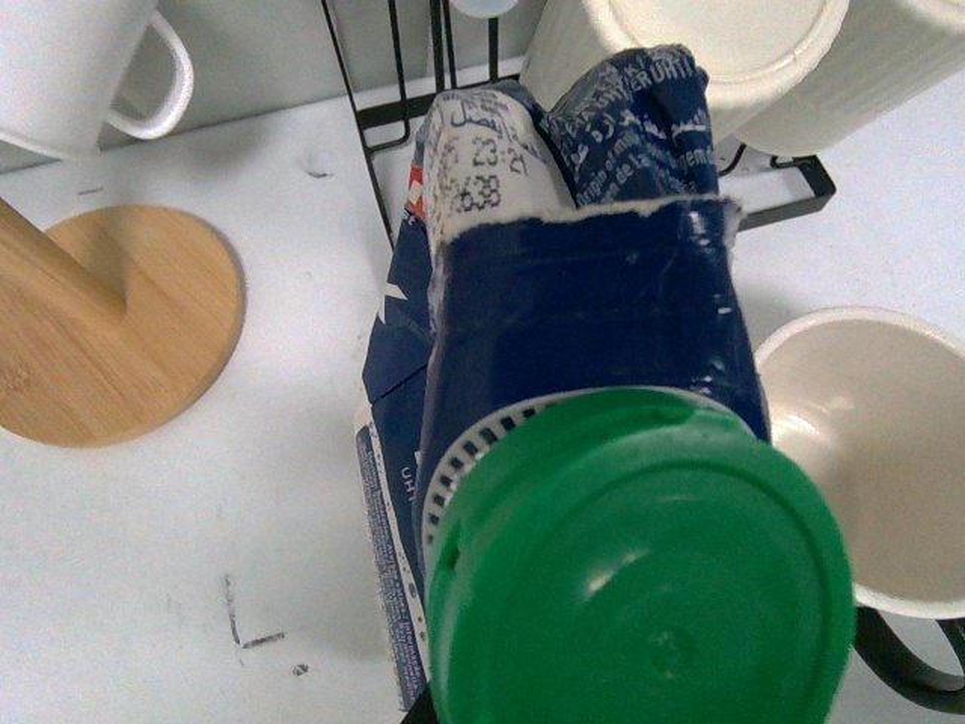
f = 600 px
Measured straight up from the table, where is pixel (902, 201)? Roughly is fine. 0mm
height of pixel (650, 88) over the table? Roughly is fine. 214mm
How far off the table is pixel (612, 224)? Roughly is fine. 212mm
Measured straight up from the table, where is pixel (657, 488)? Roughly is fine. 207mm
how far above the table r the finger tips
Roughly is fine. 158mm
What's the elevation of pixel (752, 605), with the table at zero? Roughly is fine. 200mm
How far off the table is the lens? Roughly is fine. 260mm
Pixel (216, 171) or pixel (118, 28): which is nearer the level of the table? pixel (216, 171)
